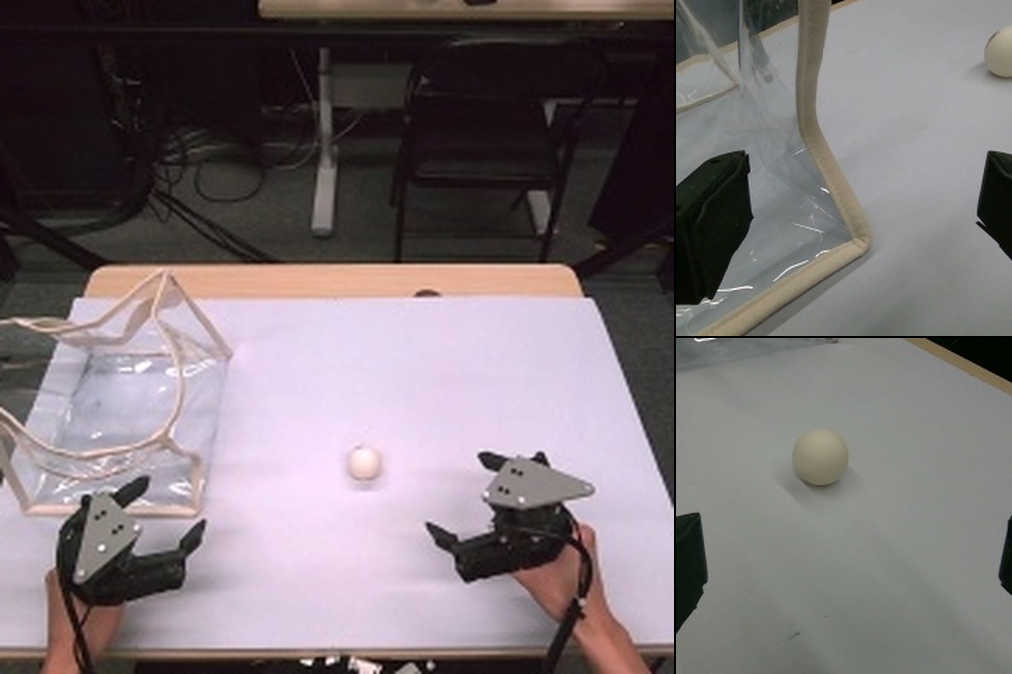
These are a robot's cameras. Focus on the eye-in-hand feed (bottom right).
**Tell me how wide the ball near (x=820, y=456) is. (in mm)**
38 millimeters

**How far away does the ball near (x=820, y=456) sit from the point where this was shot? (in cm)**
20.1 centimeters

